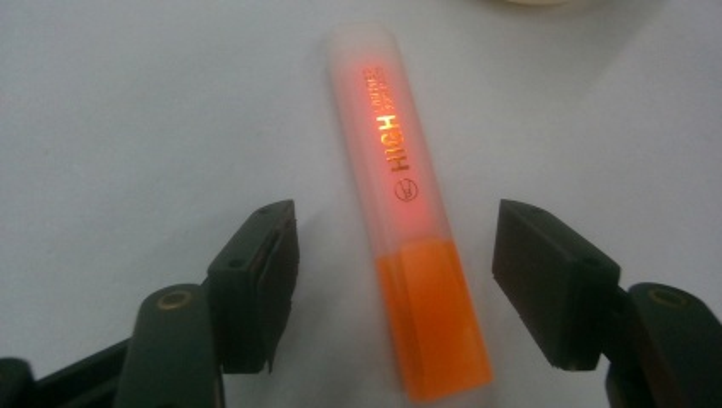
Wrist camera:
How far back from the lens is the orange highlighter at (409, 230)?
Approx. 108 mm.

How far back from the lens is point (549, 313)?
Approx. 74 mm.

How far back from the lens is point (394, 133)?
Approx. 116 mm.

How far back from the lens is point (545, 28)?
Approx. 152 mm.

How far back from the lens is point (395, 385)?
Approx. 107 mm.

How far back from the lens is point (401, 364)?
Approx. 103 mm.

